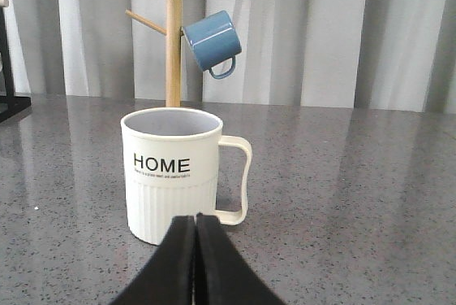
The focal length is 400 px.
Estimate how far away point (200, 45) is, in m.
0.556
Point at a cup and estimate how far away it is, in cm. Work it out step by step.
Pixel: (213, 41)
Opposite edges: (194, 56), (238, 37)
Apparent size = √((238 - 194)² + (56 - 37)²) = 48 px
True size ≈ 7.0 cm
Distance = focal length · true size / apparent size = 400 · 7.0 / 48 = 58.3 cm
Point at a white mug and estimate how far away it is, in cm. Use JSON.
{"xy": [169, 144], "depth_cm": 29.1}
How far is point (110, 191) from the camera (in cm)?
41.7
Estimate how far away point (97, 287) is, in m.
0.284
